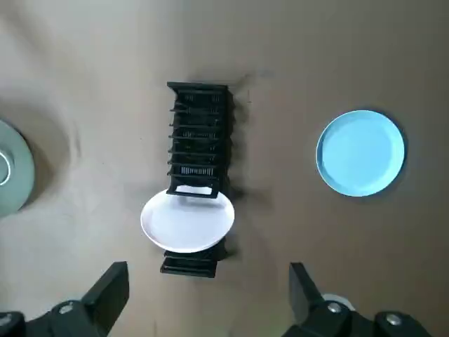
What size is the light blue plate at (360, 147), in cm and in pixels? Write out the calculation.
True size ≈ 18.3 cm
Edges: (316, 153), (404, 153)
Apparent size = 404 − 316 = 88 px
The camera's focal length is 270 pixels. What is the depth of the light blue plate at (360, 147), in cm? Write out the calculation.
Distance = focal length × true size ÷ apparent size = 270 × 18.3 ÷ 88 = 56.1 cm
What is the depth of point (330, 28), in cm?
56.1
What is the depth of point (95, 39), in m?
0.594
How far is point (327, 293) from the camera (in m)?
0.642
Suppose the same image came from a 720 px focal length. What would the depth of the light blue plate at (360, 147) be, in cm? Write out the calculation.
Distance = focal length × true size ÷ apparent size = 720 × 18.3 ÷ 88 = 149.7 cm
